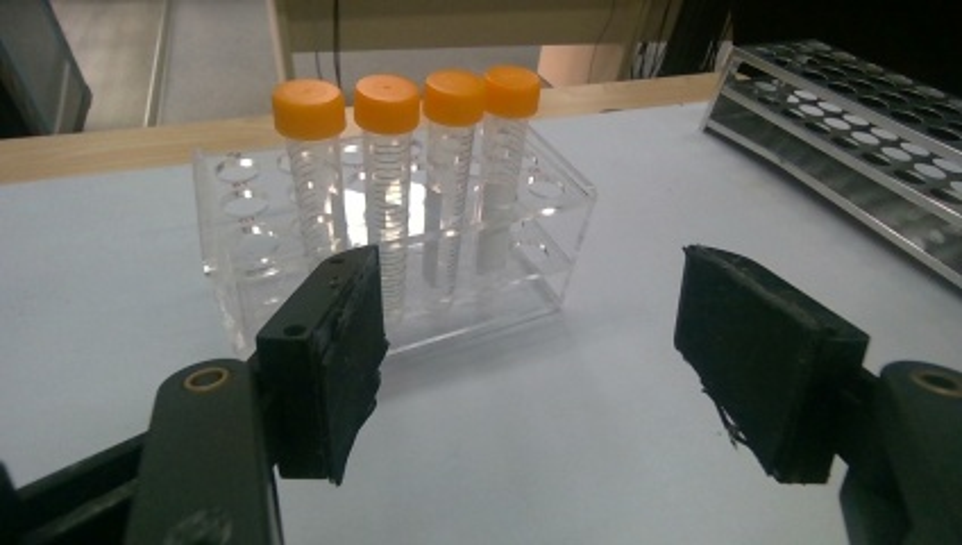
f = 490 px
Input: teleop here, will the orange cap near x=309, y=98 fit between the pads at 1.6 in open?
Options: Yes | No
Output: Yes
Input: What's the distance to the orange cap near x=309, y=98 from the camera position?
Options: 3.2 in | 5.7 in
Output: 5.7 in
